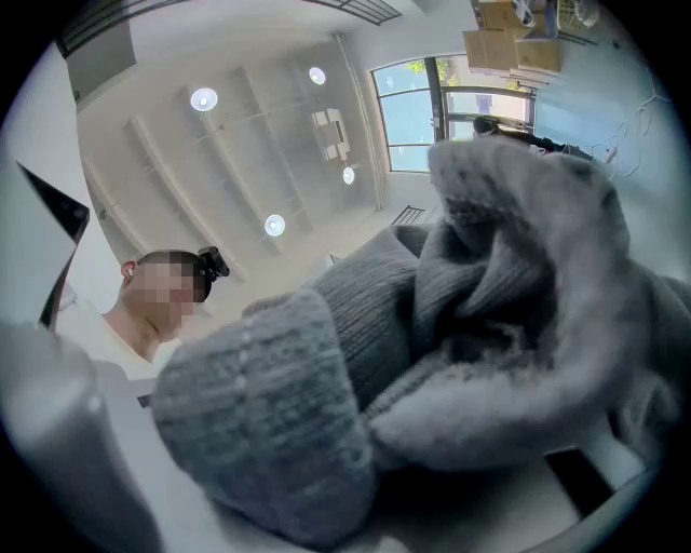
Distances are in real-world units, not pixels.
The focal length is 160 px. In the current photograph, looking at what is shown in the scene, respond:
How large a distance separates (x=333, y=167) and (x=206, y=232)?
4.50 m

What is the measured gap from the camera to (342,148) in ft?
14.43

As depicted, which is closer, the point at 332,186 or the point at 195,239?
the point at 195,239

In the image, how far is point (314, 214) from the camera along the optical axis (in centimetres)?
567.8

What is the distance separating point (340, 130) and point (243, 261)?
490.9cm

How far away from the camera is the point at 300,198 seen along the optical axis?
16.536ft

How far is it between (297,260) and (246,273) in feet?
5.98

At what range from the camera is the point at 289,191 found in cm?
478.5

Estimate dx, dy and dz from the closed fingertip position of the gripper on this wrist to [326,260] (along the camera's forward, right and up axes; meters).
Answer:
(5.153, -0.550, 0.487)

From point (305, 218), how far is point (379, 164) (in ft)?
10.79

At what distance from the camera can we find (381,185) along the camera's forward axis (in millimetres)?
5643

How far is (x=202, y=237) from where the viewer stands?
12.019ft

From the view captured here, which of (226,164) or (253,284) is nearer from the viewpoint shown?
(226,164)

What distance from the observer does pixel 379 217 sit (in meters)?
5.87

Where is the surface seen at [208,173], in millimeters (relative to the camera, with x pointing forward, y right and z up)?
(3125, -3512, 2631)

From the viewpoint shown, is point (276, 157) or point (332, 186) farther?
point (332, 186)

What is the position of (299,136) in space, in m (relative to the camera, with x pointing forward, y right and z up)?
(3.970, -1.326, 4.141)

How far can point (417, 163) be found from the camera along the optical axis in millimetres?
4447

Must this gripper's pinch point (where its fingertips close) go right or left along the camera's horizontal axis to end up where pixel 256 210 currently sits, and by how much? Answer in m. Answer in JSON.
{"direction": "left", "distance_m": 2.601}

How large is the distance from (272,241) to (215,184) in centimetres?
246.6

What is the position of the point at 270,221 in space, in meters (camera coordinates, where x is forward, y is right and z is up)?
(3.574, -1.729, 1.234)

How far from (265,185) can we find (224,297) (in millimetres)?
3930

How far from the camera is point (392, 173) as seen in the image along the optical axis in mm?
5172

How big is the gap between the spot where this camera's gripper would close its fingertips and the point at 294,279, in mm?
5162
